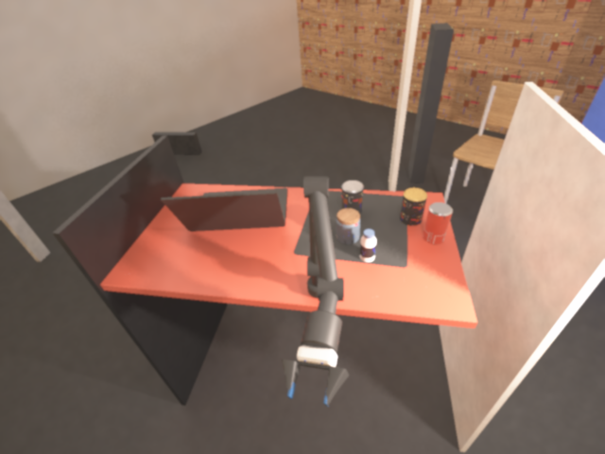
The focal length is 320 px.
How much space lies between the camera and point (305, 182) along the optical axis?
75.4cm

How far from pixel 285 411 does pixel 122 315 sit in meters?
0.87

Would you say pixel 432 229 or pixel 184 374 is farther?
pixel 184 374

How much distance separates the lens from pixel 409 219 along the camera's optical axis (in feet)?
3.54

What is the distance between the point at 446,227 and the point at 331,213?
39.1 cm

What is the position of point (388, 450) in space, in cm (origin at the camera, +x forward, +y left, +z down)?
(135.7, -35.8, 93.6)

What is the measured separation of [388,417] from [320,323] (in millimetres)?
1110

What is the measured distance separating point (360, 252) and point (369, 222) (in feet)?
0.58

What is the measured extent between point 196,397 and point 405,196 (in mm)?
1366

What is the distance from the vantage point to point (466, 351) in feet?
4.35

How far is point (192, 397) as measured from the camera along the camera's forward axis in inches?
62.20

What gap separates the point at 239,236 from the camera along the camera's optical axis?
1120 millimetres

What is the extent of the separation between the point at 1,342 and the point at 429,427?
2373mm

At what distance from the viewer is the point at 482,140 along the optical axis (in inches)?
94.92

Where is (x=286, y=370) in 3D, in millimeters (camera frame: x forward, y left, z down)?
(613, 29, 271)

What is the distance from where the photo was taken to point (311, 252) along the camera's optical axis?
0.83 metres

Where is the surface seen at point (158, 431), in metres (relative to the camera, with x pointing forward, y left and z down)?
(1.475, 0.655, 0.931)

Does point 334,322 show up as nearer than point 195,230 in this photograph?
Yes

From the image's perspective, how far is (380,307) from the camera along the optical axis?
85.9 centimetres

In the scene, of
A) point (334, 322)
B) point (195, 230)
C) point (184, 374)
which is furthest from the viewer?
point (184, 374)

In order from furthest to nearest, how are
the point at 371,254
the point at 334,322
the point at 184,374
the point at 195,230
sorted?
the point at 184,374 > the point at 195,230 > the point at 371,254 > the point at 334,322

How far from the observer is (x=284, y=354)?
5.639 ft
